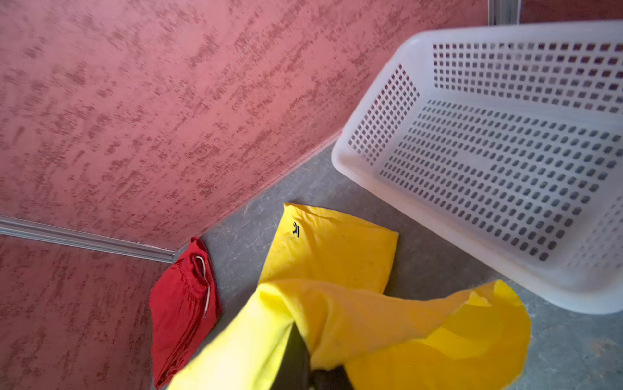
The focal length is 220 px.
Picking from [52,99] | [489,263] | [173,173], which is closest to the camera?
[489,263]

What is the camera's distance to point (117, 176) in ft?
1.81

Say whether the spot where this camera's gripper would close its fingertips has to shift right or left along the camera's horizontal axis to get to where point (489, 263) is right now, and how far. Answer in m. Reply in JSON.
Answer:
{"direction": "right", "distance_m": 0.181}

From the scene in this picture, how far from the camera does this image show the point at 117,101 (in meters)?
0.41

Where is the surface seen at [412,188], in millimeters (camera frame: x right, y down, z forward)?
(187, -2, 391)

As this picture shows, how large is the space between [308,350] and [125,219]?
854mm

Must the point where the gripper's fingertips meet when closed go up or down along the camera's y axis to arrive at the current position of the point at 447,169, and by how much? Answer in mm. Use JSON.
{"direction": "up", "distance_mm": 82}

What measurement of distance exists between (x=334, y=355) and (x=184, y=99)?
49.2 cm

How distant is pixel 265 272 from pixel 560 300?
463 mm

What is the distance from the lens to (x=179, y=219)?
74.4cm

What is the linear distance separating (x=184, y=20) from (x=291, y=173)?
1.226 feet

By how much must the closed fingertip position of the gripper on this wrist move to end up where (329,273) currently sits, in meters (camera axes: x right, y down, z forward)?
(0.042, 0.096, 0.319)

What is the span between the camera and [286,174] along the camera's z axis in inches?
24.81

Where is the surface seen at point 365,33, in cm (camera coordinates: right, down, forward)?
(10.6, -26.9, 40.1)

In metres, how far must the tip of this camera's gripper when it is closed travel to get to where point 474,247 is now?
0.22

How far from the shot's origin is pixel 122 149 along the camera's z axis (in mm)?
492

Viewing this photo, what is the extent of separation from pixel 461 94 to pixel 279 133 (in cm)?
37.7

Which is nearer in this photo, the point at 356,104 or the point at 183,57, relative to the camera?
the point at 183,57

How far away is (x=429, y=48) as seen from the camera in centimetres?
37.0

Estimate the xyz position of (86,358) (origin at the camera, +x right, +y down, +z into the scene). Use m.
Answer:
(-0.632, 0.452, 0.622)

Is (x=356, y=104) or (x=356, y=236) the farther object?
(x=356, y=104)

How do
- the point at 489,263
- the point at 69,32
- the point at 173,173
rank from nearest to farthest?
1. the point at 489,263
2. the point at 69,32
3. the point at 173,173

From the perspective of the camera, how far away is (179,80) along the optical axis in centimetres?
40.0

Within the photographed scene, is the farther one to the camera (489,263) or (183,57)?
(183,57)

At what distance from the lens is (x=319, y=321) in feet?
0.26

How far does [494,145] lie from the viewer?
33.9 centimetres

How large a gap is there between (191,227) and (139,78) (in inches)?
20.81
